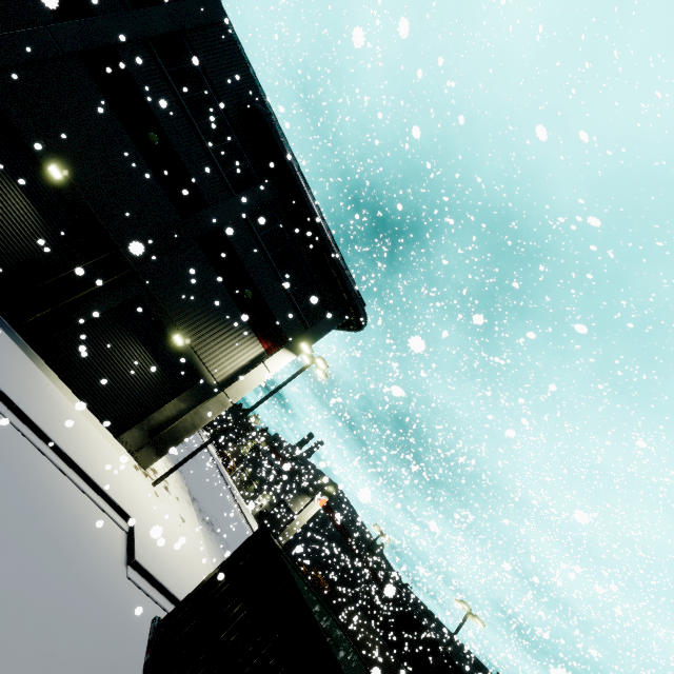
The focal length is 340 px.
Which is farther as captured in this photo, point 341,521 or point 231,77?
point 341,521

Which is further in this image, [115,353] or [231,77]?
[231,77]

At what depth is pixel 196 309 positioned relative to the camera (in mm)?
16656

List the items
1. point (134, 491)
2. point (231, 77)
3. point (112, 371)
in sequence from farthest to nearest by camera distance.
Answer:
1. point (231, 77)
2. point (112, 371)
3. point (134, 491)

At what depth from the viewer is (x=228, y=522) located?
28.0m

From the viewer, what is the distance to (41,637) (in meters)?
5.50

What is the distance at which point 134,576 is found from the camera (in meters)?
9.13

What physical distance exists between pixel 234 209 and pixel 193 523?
633 inches

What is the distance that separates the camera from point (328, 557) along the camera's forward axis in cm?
4553

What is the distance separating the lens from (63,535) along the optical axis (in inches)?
307

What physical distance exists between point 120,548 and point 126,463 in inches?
209

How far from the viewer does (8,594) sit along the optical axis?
18.1 feet

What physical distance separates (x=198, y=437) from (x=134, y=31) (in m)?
56.9

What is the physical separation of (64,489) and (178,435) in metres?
7.38

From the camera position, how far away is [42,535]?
7164 mm

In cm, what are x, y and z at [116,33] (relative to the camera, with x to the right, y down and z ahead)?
(-916, -1261, 1399)

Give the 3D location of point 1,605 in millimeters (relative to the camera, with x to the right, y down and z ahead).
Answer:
(-5237, 4185, 5262)

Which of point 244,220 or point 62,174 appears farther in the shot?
point 244,220

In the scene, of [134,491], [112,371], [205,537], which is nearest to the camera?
[134,491]

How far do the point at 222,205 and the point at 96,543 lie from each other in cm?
1431

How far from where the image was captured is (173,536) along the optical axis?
43.5ft

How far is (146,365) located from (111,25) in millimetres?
14362

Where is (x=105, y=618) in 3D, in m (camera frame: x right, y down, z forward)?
(-4.90, 5.98, 7.15)
